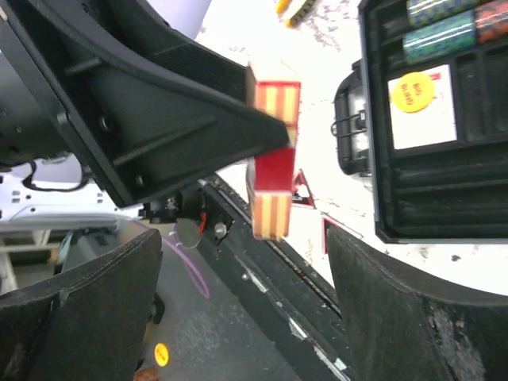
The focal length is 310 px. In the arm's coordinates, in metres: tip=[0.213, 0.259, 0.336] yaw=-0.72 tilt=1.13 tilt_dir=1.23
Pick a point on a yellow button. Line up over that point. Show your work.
Yellow button: pixel (413, 93)
Spot straight below the gripper: (285, 232)
Offset right in the image: about 0.026 m
Offset up in the image: about 0.166 m
Image right, in the arm's axes = (cos(yaw), sin(yaw)) = (cos(-0.72), sin(-0.72)) = (0.752, -0.659)
Image up, in the arm's axes = (-sin(yaw), cos(yaw)) = (0.659, 0.752)
Move = offset right * image right + offset up * image up = 0.026 * (0.752, -0.659) + 0.166 * (0.659, 0.752) = (0.129, 0.108) m
Target = tip + move = (0.213, 0.259) + (0.129, 0.108) = (0.342, 0.367) m
Length of the move = sqrt(0.129^2 + 0.108^2) = 0.168 m
Lined up already (within 0.02 m)? 0.168 >= 0.02, so no
